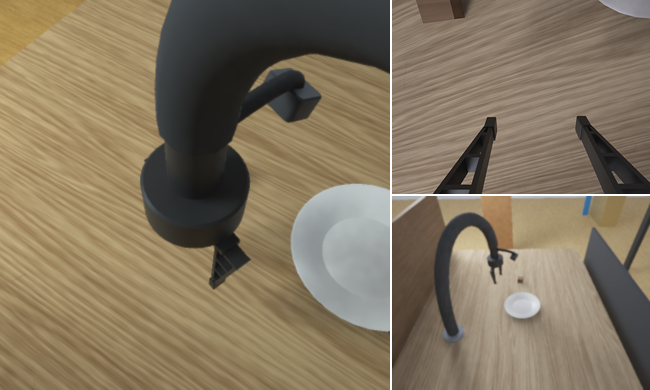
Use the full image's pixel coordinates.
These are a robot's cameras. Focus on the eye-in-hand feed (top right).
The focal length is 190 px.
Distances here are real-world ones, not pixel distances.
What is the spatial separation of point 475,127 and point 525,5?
157 mm

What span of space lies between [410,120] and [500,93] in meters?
0.127

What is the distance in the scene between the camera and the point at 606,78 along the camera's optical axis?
215 millimetres

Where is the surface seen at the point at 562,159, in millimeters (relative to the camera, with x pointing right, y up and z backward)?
(56, -86, -266)

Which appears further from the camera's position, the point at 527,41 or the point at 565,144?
the point at 565,144

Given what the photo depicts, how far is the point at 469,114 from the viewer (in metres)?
0.244

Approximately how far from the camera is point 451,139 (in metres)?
0.261

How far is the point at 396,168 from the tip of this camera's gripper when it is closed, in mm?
246

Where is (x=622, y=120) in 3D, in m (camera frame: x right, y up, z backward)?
(0.125, -0.028, -0.236)

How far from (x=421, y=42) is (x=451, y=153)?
0.152 meters

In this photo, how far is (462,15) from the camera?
190 mm

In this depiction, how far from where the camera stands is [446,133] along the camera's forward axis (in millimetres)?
258

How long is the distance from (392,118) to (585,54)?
0.830 ft

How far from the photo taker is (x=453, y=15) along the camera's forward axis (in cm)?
17.0

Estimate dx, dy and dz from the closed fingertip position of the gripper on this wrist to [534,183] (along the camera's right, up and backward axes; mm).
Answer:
(7, -105, -115)

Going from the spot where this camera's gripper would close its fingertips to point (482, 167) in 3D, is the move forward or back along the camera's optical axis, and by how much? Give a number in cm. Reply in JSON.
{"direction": "back", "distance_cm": 5.2}

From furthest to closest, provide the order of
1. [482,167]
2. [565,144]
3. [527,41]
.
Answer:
[565,144]
[527,41]
[482,167]

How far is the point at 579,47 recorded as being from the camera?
203 millimetres

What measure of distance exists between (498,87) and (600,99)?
121mm

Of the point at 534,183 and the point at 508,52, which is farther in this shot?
the point at 534,183

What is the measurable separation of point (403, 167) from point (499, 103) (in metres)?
0.185

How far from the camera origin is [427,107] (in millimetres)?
243

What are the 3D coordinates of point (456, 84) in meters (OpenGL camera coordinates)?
(-0.076, 0.015, -0.228)

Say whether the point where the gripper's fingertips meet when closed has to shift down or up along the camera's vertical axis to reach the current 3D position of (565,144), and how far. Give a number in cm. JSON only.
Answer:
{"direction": "down", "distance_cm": 3.8}

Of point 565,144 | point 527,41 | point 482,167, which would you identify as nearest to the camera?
point 482,167

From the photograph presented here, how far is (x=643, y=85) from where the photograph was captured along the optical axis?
0.711 feet
